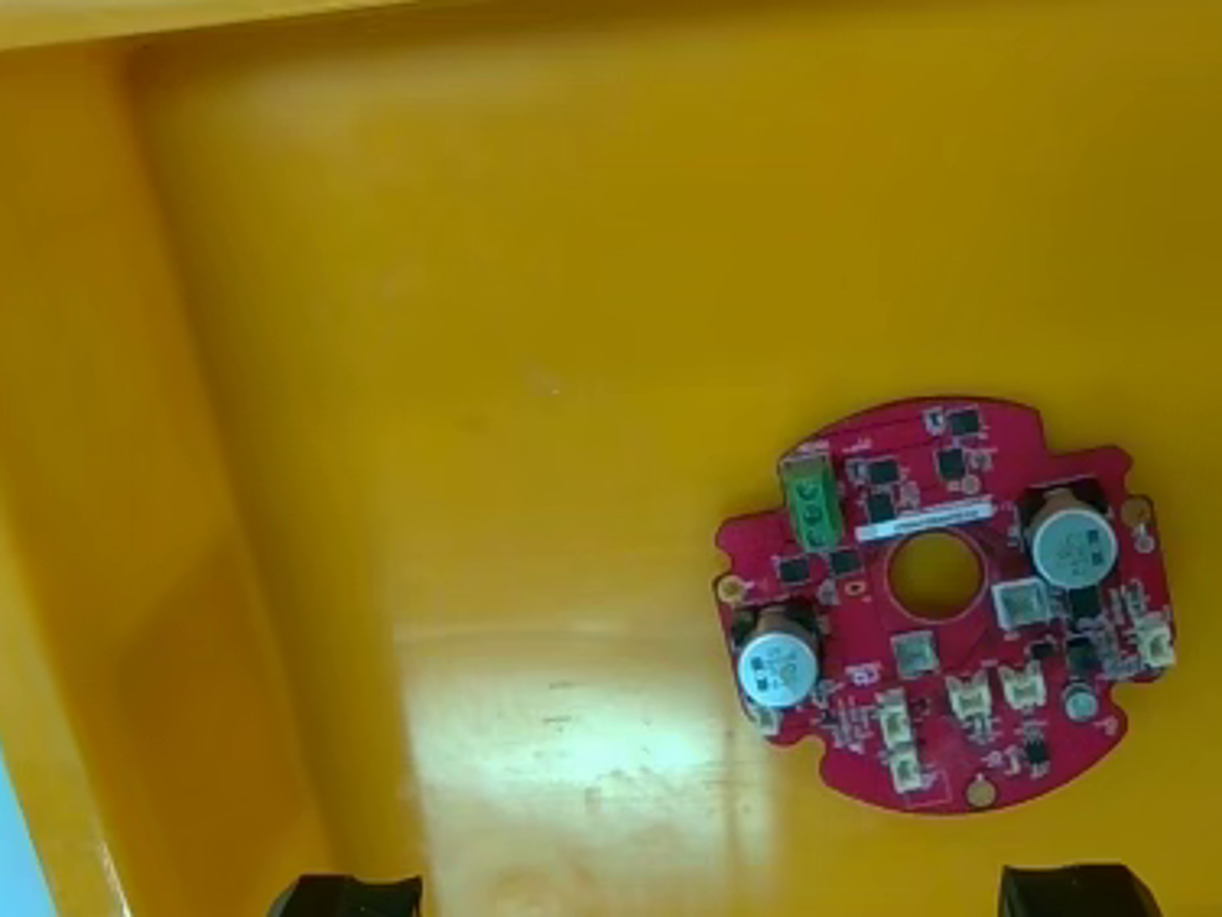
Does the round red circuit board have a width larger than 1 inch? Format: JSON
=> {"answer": true}
